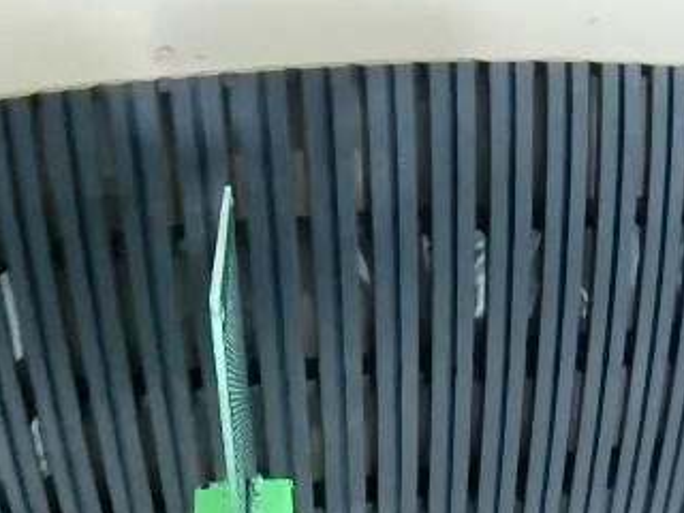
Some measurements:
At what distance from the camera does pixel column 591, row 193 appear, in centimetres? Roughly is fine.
21
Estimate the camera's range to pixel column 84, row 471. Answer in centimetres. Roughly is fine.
21
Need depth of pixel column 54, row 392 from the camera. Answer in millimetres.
202
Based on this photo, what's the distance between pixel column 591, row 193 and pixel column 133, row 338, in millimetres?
131
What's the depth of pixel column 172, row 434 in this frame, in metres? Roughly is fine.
0.21
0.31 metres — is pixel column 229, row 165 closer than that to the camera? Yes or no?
yes
